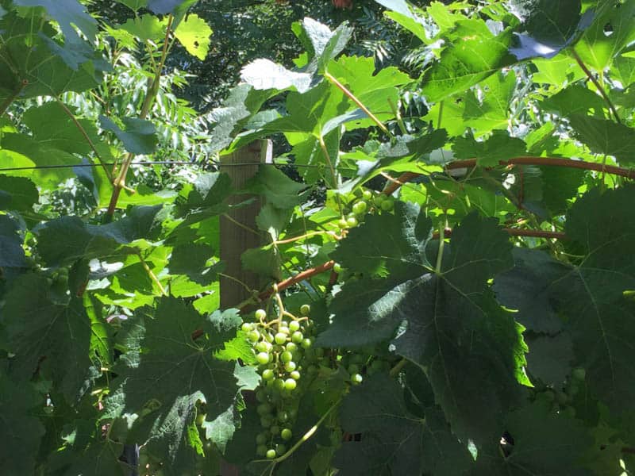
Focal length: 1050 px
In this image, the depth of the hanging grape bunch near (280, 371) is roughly 1.02 metres.
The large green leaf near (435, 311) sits 0.93 metres from the camera.
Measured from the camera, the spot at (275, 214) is 1.12 metres away.
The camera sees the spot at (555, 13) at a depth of 1.01 metres.
